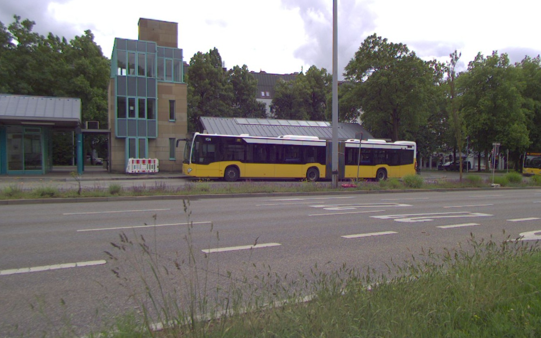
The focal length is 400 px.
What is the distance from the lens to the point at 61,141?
42.3 m

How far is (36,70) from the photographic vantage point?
40.4 m

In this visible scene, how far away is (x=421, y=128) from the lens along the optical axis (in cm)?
5586

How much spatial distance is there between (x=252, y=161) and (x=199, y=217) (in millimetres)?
15488

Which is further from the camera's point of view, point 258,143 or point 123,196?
point 258,143

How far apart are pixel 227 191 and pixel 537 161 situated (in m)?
44.4

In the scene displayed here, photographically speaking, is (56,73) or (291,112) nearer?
(56,73)

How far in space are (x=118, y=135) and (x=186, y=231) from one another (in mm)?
21340

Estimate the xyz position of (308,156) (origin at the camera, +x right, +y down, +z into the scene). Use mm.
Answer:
(2659, -874, 28058)

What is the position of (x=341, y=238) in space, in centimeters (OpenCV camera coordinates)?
(138, 128, 767)

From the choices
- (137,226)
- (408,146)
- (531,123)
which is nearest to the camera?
(137,226)

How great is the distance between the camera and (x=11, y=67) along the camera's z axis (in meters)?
40.5

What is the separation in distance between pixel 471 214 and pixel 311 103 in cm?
5231

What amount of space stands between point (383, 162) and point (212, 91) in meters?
32.6

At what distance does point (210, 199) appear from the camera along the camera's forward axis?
584 inches

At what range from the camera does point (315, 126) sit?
36543mm

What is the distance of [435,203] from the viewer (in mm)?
14713

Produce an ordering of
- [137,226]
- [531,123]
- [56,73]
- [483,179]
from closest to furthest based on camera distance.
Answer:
[137,226] → [483,179] → [56,73] → [531,123]

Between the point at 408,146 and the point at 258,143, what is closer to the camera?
the point at 258,143

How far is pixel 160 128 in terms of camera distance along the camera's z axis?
94.3 ft

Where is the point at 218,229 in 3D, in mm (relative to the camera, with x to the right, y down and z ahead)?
(-1075, 1225, 8377)

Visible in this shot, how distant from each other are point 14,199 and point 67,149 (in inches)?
1306

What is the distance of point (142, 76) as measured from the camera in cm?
2737
